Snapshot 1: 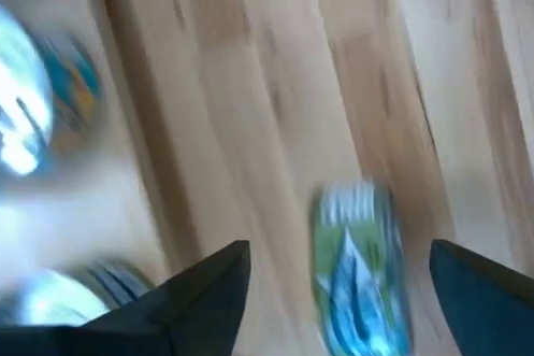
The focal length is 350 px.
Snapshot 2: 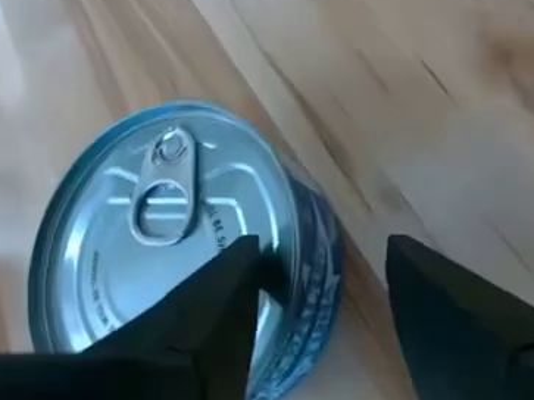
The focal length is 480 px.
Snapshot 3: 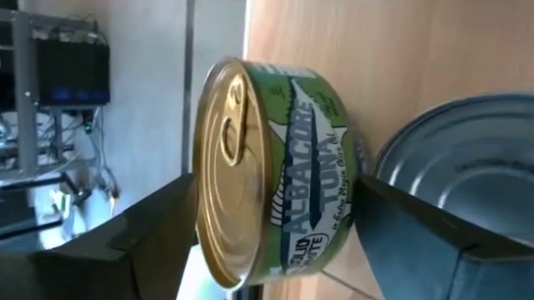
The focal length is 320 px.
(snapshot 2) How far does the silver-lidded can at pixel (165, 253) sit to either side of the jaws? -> 0.041m to the left
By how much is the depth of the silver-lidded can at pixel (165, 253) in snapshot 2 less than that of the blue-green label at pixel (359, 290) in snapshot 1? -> 0.032m
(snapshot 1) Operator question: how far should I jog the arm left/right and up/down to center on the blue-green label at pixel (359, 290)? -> 0.011m to the right / 0.037m down
